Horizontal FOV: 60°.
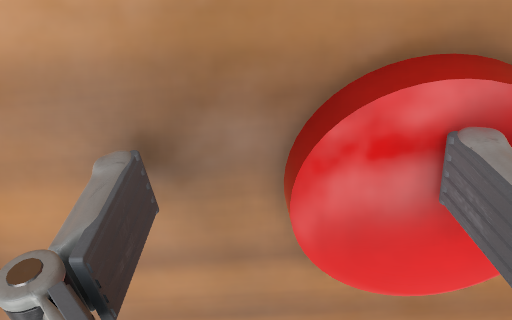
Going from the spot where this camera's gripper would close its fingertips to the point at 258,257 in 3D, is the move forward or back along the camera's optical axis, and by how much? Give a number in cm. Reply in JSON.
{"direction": "forward", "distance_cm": 4.5}

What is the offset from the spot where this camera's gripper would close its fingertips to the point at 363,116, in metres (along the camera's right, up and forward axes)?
(0.017, 0.015, -0.011)

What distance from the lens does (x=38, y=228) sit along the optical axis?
0.575 feet

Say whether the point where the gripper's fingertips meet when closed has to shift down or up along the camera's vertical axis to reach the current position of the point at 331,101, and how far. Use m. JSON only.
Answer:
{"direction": "up", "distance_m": 0.020}

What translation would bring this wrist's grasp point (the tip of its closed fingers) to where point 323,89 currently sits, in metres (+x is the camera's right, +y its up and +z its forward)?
(0.007, 0.024, 0.000)

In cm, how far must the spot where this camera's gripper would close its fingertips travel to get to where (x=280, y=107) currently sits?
2.0

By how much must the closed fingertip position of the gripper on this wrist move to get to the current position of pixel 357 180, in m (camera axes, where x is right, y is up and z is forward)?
(0.017, -0.004, -0.005)

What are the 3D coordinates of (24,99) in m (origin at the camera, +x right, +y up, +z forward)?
(-0.074, 0.019, 0.142)

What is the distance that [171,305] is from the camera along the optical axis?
0.661ft

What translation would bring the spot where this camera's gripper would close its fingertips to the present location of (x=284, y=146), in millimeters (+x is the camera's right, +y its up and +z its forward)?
(-4, 7, 13)

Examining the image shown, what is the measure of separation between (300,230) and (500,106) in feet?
0.234

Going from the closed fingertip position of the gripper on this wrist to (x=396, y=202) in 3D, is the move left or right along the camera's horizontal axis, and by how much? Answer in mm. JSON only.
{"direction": "right", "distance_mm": 30}

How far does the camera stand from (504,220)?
0.333 ft

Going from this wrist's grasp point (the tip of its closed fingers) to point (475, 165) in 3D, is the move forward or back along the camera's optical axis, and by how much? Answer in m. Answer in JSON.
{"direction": "back", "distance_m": 0.026}

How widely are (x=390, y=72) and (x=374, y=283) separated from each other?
0.248 ft

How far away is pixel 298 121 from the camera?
143mm

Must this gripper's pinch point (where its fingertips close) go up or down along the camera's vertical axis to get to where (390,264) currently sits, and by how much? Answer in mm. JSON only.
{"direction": "down", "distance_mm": 33}

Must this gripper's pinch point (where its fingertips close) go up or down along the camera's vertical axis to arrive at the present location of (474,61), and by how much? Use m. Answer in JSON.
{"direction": "up", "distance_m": 0.030}

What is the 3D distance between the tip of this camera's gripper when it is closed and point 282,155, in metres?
0.016

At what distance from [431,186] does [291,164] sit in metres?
0.044
